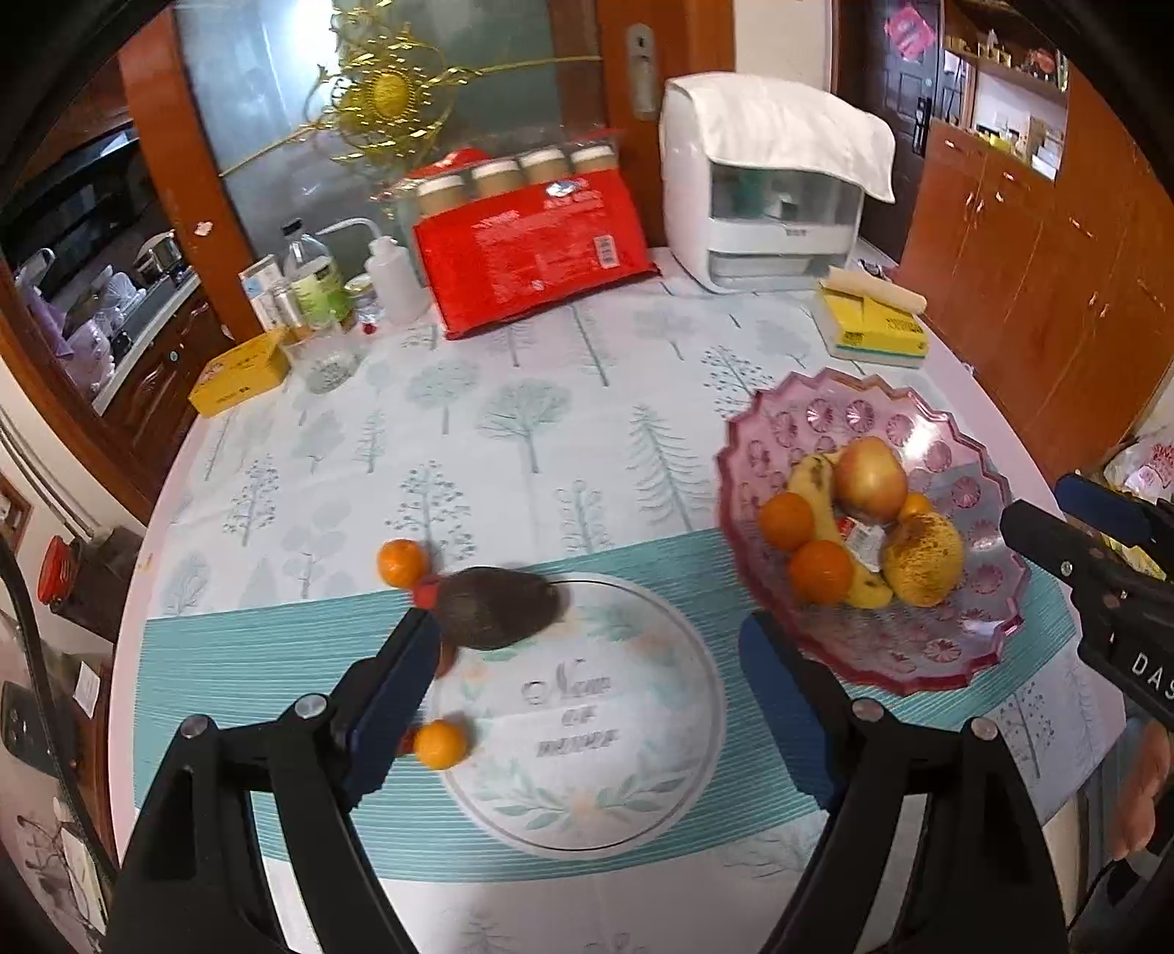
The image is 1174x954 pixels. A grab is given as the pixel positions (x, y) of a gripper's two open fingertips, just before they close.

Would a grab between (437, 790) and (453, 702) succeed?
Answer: Yes

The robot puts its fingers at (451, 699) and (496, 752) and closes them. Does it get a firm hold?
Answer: No

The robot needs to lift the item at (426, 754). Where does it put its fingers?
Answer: [[441, 784], [453, 710]]

